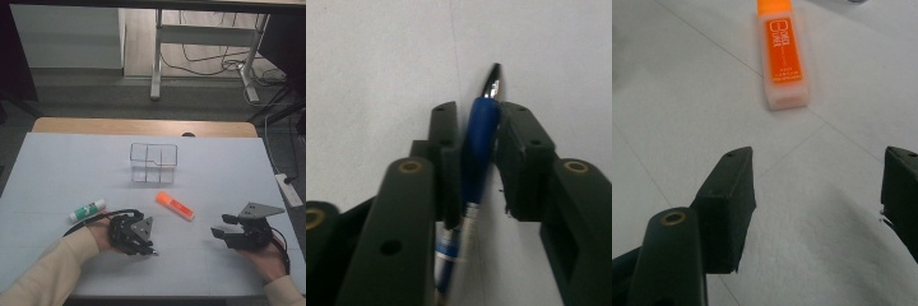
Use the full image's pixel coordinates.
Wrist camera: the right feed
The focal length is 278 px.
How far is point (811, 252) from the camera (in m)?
0.12
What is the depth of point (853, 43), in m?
0.20
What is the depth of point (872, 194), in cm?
13.3
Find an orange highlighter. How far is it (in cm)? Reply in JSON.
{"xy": [782, 60], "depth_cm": 17.0}
